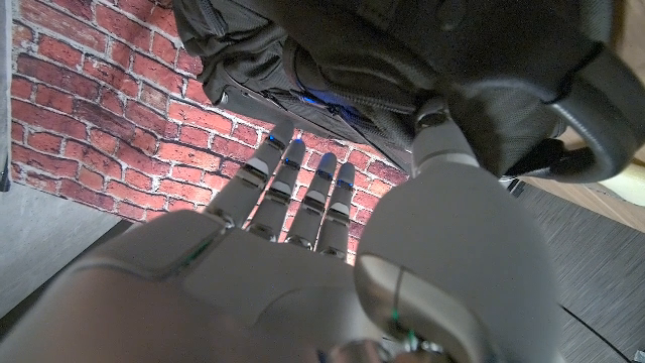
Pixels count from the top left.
**The spot at (200, 50) is how far from the spot at (504, 17) in cm?**
31.8 centimetres

**Between the spot at (68, 249) and the spot at (200, 50), which is nearer the lens?**
The spot at (200, 50)

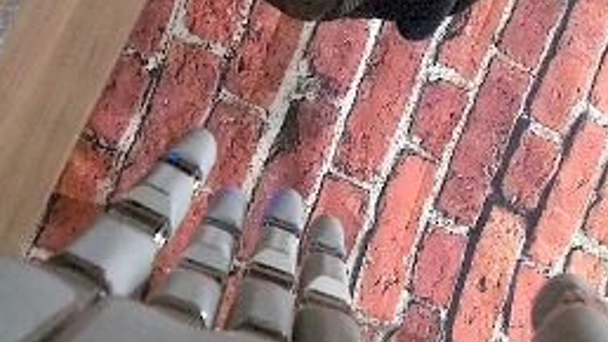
**The spot at (86, 97) is how far from the spot at (514, 310) in cm?**
53.9 centimetres

